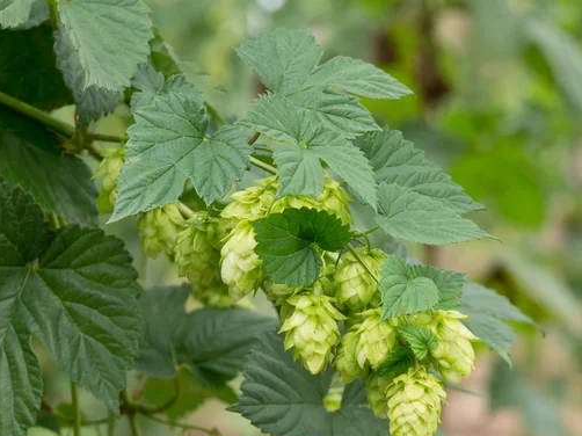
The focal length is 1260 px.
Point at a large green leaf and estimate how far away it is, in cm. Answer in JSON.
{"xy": [177, 155], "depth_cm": 50.1}
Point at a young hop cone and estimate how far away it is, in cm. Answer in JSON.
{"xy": [414, 411], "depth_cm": 47.4}
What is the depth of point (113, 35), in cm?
51.7
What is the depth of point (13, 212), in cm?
56.2
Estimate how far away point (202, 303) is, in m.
0.705
